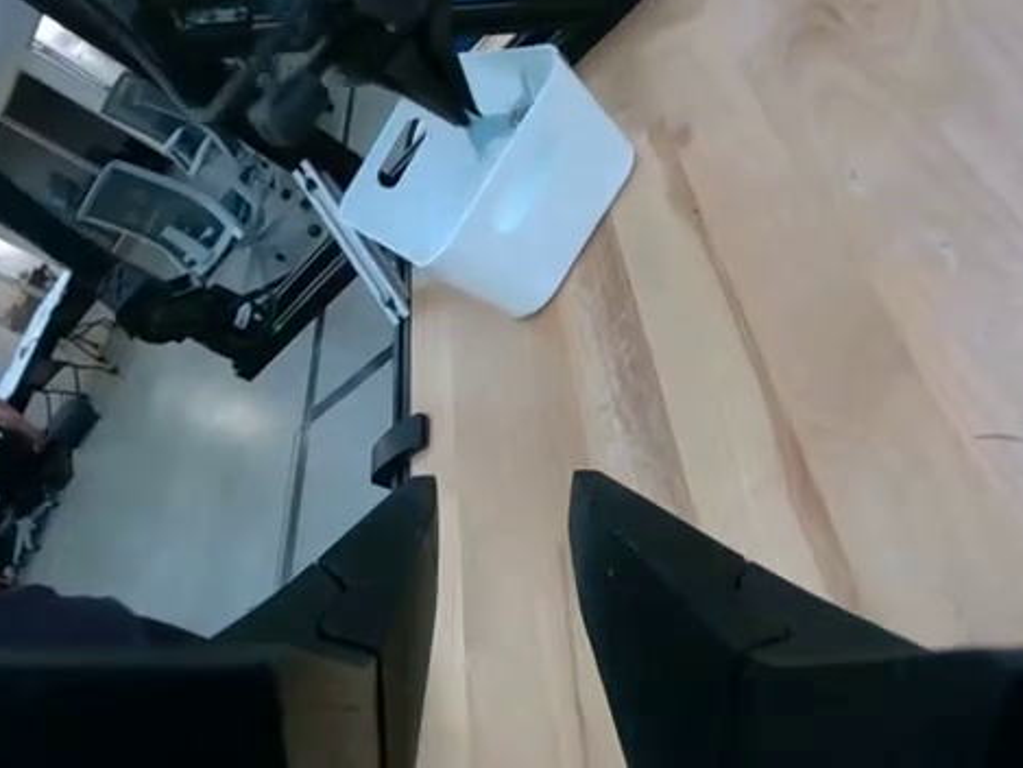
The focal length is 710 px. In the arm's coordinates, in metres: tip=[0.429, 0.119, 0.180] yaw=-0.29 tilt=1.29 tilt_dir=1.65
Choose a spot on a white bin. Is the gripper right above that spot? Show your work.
White bin: at (485, 214)
Spot straight below the gripper: (980, 732)
Error right in the picture ≈ -0.082 m
Error up in the picture ≈ 0.258 m
Picture right, in the arm's axes = (cos(yaw), sin(yaw)) = (cos(-0.29), sin(-0.29)) = (0.958, -0.286)
Picture up, in the arm's axes = (-sin(yaw), cos(yaw)) = (0.286, 0.958)
Move = error right × picture right + error up × picture up = -0.082 × (0.958, -0.286) + 0.258 × (0.286, 0.958) = (-0.005, 0.271) m
Target = tip + move = (0.429, 0.119) + (-0.005, 0.271) = (0.424, 0.390) m
Distance to move = √((-0.005)² + 0.271²) = 0.271 m
Lined up (within 0.02 m)? 0.271 ≥ 0.02, so no
